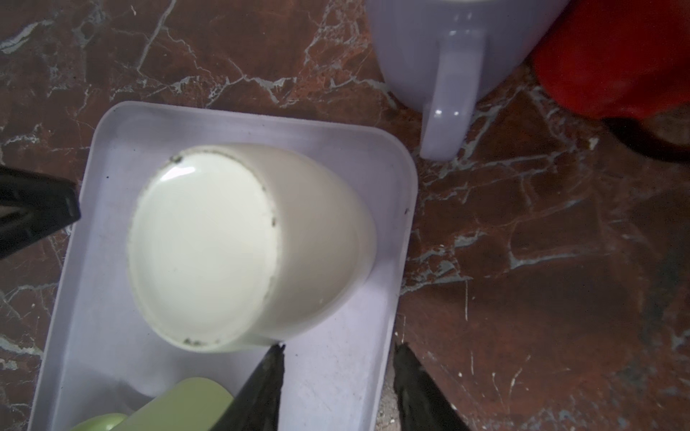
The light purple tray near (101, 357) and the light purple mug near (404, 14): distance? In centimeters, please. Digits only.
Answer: 30.9
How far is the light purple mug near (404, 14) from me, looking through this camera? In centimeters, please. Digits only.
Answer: 9.0
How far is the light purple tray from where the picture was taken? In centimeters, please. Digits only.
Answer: 20.4
